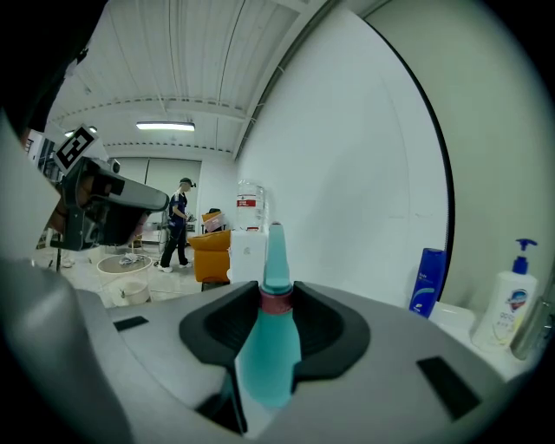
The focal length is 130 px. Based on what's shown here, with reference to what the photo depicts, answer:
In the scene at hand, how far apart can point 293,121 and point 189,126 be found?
83.30 inches

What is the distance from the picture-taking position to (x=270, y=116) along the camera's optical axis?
1.254 meters

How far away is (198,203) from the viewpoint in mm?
3318

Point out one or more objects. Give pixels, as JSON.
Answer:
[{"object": "person", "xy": [179, 224]}]

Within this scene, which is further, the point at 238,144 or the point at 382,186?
the point at 238,144

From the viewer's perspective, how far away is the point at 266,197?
118.1cm

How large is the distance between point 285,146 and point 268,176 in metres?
0.349

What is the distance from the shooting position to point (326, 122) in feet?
1.697

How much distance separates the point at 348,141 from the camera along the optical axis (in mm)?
420

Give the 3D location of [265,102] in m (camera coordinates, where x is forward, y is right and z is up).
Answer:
(1.516, -0.180, 1.698)

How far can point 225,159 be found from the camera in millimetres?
3576

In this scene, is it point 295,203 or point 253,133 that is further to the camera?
point 253,133

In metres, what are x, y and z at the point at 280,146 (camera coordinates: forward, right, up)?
(0.972, 0.019, 0.593)

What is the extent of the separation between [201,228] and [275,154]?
3.236 m

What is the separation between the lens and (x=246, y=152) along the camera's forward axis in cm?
240.0

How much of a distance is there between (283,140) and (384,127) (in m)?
0.786

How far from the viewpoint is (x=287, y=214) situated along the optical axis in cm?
81.9
